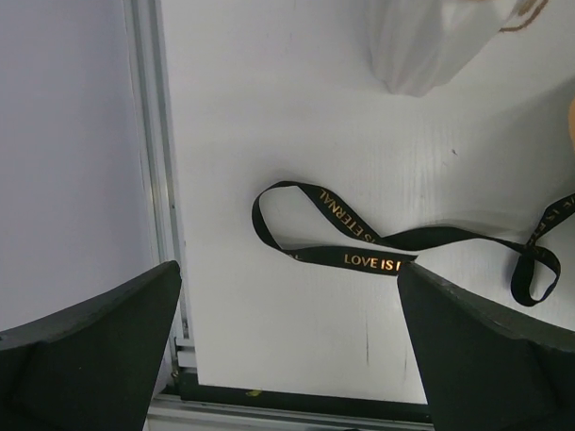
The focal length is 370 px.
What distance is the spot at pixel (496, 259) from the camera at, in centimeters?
approx. 35.3 centimeters
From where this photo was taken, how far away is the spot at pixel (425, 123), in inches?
approx. 13.8 inches
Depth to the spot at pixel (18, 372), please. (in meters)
approx. 0.061 meters
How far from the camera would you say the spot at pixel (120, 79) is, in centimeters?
approx. 44.0 centimeters
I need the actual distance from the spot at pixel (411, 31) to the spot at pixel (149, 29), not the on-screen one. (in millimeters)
approx. 332 millimeters
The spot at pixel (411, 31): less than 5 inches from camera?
no
